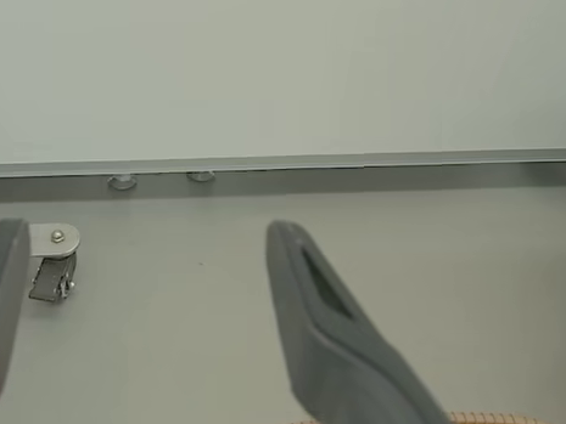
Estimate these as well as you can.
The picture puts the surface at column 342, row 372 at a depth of 84 mm.
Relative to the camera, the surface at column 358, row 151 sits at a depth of 773 mm.
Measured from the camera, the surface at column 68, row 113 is 631 mm away.
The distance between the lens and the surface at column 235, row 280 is 697 mm.
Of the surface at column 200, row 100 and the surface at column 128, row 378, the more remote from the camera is the surface at column 200, row 100.
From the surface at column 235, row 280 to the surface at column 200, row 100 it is 210 mm.
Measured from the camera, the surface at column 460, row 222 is 832 mm away.
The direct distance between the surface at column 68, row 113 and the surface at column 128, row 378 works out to 295 mm.
